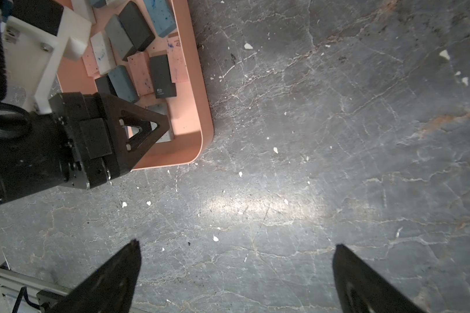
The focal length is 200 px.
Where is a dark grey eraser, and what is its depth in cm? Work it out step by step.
Position in the image: (120, 40)
Endpoints: (108, 21), (129, 56)
Size in pixels = √((129 - 108)² + (56 - 21)²) = 41 px
True size ≈ 4.8 cm
Distance from the camera = focal length × true size / size in pixels = 200 × 4.8 / 41 = 23.4 cm
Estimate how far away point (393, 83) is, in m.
0.172
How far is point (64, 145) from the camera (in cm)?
14.6
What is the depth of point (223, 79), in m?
0.219
